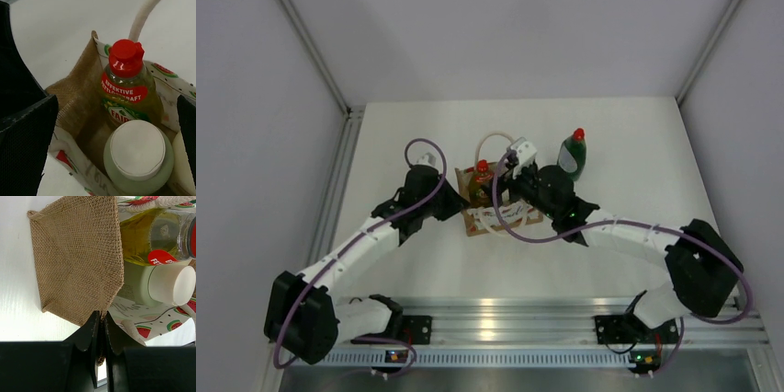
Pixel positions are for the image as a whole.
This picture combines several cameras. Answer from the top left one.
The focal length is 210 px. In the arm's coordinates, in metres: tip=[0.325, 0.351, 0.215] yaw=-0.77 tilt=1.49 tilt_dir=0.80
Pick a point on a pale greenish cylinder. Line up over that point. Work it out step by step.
Pale greenish cylinder: pixel (138, 156)
Where the gripper would land: (119, 122)
Gap right in the image: about 0.015 m
Gap up in the image: about -0.030 m
Image right, in the arm's axes = (cos(yaw), sin(yaw)) = (cos(-0.77), sin(-0.77)) = (0.718, -0.696)
Image up, in the arm's axes = (-sin(yaw), cos(yaw)) = (0.696, 0.718)
Move = gap right * image right + gap up * image up = 0.015 * (0.718, -0.696) + (-0.030) * (0.696, 0.718) = (-0.010, -0.032) m
Target = tip + move = (0.325, 0.351) + (-0.010, -0.032) = (0.315, 0.319) m
Length of the move = sqrt((-0.010)^2 + (-0.032)^2) = 0.034 m
Lined up already (within 0.02 m)? 0.034 >= 0.02, so no
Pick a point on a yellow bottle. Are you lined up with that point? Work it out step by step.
Yellow bottle: pixel (127, 95)
Where the gripper would land: (119, 122)
Gap right in the image: about 0.007 m
Gap up in the image: about 0.021 m
Image right, in the arm's axes = (cos(yaw), sin(yaw)) = (cos(-0.77), sin(-0.77)) = (0.718, -0.696)
Image up, in the arm's axes = (-sin(yaw), cos(yaw)) = (0.696, 0.718)
Move = gap right * image right + gap up * image up = 0.007 * (0.718, -0.696) + 0.021 * (0.696, 0.718) = (0.020, 0.010) m
Target = tip + move = (0.325, 0.351) + (0.020, 0.010) = (0.345, 0.361) m
Length of the move = sqrt(0.020^2 + 0.010^2) = 0.022 m
Lined up (within 0.02 m)? 0.022 >= 0.02, so no
